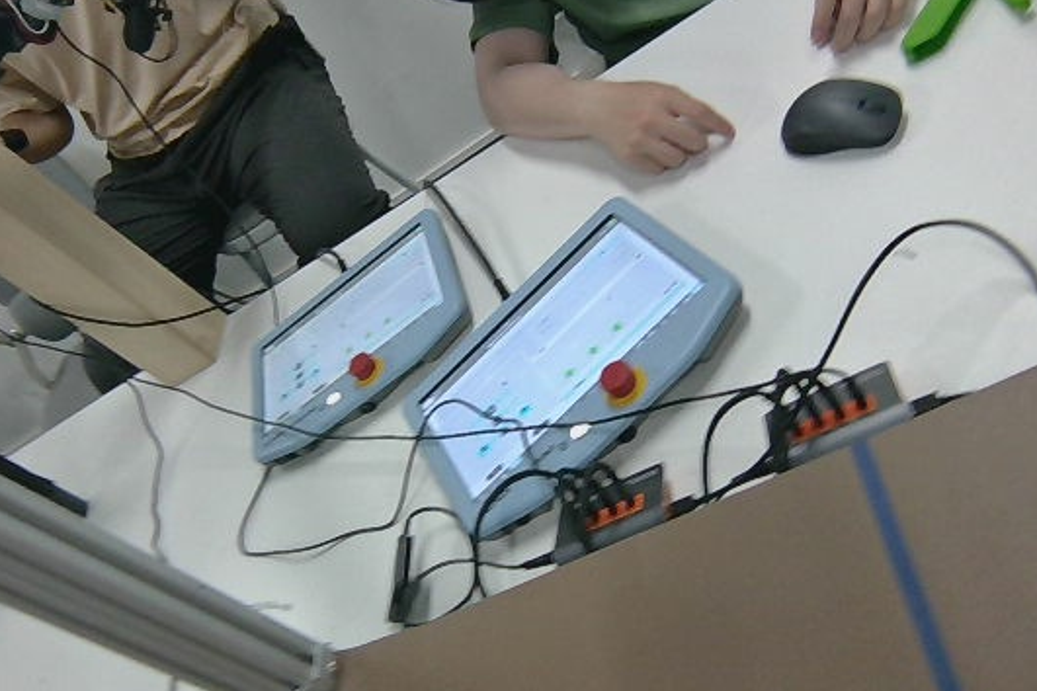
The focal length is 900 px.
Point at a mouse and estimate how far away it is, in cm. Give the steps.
Pixel: (842, 114)
Edge pixels: (783, 121), (902, 107)
Size in the image = sqrt((902 - 783)^2 + (121 - 107)^2) = 120 px
Real size: about 9.6 cm
Depth = focal length * real size / size in the image = 900 * 9.6 / 120 = 72.0 cm
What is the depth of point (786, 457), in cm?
55.0
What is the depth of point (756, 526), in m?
0.500
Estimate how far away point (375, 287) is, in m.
1.047
